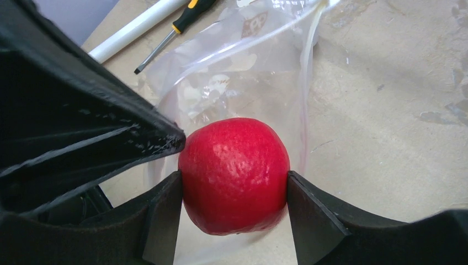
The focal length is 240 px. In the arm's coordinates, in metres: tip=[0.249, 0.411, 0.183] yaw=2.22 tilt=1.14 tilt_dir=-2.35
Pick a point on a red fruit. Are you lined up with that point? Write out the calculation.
Red fruit: pixel (233, 158)
Going straight down, the gripper lands at: (235, 178)
Error right in the picture ≈ 0.007 m
Error up in the picture ≈ 0.007 m
Picture right, in the arm's axes = (cos(yaw), sin(yaw)) = (cos(2.22), sin(2.22)) = (-0.605, 0.797)
Picture up, in the arm's axes = (-sin(yaw), cos(yaw)) = (-0.797, -0.605)
Move = error right × picture right + error up × picture up = 0.007 × (-0.605, 0.797) + 0.007 × (-0.797, -0.605) = (-0.010, 0.001) m
New position = tip + move = (0.249, 0.411) + (-0.010, 0.001) = (0.239, 0.412) m
Length of the move = √((-0.010)² + 0.001²) = 0.010 m
Lined up (within 0.02 m)? 0.010 < 0.02, so yes
